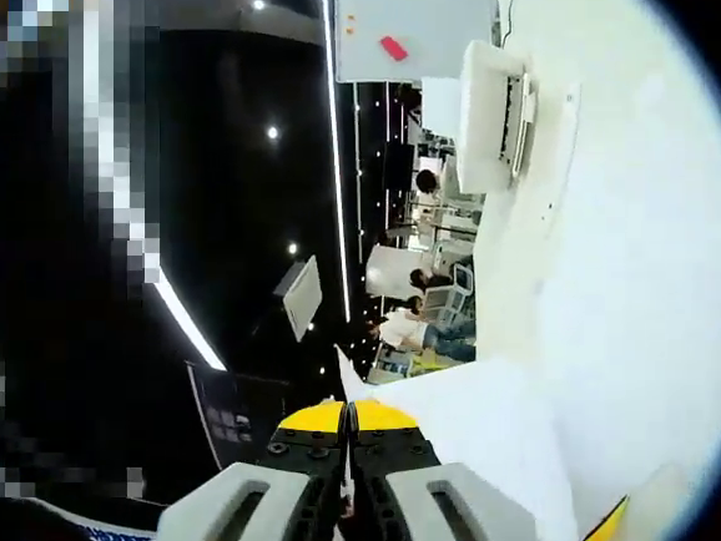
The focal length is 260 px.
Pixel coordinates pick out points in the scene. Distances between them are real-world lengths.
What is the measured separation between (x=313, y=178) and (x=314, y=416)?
3.90 meters

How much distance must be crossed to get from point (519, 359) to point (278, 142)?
3.22 metres

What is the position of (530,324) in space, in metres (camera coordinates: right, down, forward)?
(0.301, 0.091, 0.383)

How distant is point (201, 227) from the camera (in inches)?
81.57

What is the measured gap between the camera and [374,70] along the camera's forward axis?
0.77 meters

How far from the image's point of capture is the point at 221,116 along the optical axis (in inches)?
77.05

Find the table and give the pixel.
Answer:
(645, 293)

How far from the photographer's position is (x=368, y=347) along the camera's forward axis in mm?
5645

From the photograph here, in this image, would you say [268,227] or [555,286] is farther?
[268,227]

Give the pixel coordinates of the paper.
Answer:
[470,418]

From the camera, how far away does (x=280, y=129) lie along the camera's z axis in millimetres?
2761

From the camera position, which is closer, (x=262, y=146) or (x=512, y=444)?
(x=512, y=444)

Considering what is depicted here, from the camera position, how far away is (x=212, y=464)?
2173mm

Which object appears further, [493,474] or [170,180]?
[170,180]

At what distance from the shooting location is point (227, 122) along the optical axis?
80.78 inches

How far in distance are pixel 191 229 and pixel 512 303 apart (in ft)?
7.84

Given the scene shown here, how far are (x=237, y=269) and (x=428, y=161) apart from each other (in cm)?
250.5

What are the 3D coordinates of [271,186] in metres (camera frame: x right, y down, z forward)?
(-1.044, -1.011, 2.870)

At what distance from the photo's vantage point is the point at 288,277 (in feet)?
10.90
